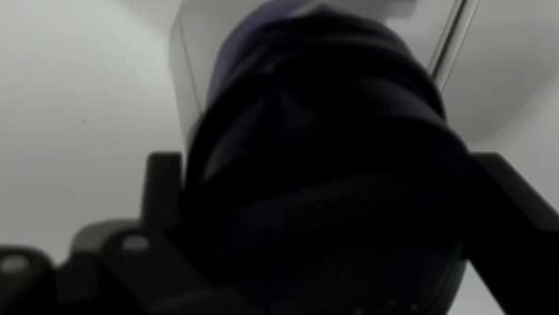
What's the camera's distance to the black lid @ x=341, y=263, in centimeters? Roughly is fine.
Close to 16 centimeters.

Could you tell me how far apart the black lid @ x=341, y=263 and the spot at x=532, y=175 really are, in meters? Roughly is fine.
It comes to 0.16 meters.

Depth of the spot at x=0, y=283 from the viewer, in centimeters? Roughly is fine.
That's 11 centimeters.

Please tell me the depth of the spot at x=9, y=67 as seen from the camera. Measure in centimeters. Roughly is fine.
It's about 25 centimeters away.

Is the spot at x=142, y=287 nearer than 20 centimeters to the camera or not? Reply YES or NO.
YES

